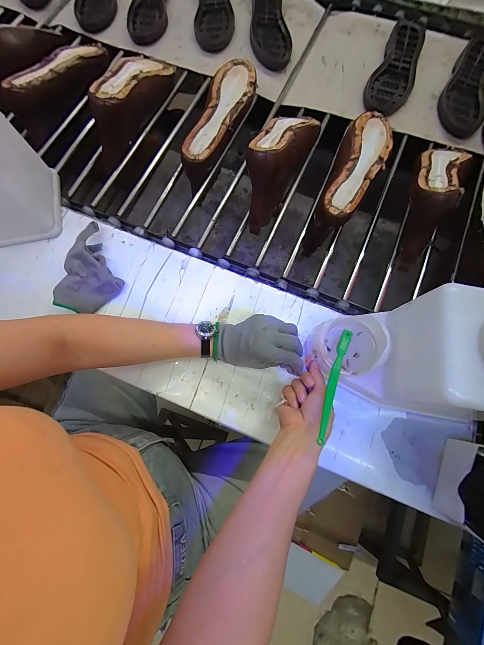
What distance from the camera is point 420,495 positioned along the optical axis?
1.211 ft

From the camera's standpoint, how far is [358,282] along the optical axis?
695 mm

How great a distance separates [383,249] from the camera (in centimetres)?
67.9

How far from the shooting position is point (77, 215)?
0.474 m

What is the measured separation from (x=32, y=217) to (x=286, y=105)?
57.0cm

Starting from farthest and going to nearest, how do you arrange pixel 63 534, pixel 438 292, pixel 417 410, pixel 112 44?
1. pixel 112 44
2. pixel 417 410
3. pixel 438 292
4. pixel 63 534

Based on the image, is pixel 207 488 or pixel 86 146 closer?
pixel 207 488

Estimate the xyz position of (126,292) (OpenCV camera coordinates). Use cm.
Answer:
(-19.2, -5.1, 44.4)

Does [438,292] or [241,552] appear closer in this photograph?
[241,552]

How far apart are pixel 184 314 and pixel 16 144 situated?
0.363 metres

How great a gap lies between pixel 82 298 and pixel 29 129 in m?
0.445

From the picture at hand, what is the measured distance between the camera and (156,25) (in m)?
0.658

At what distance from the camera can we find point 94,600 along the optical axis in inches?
6.58

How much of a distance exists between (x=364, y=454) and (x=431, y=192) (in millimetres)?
411

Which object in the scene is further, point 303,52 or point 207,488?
point 303,52

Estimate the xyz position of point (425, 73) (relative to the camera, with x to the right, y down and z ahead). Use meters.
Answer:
(0.434, -0.588, 0.627)

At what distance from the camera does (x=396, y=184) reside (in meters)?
0.657

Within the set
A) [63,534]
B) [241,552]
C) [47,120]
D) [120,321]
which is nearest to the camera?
[63,534]

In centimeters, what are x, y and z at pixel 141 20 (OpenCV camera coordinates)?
(-24.9, -74.8, 65.7)

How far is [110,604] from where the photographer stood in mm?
177

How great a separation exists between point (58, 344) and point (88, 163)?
454 millimetres

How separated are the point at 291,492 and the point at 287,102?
0.753 metres

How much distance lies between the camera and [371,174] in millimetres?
469
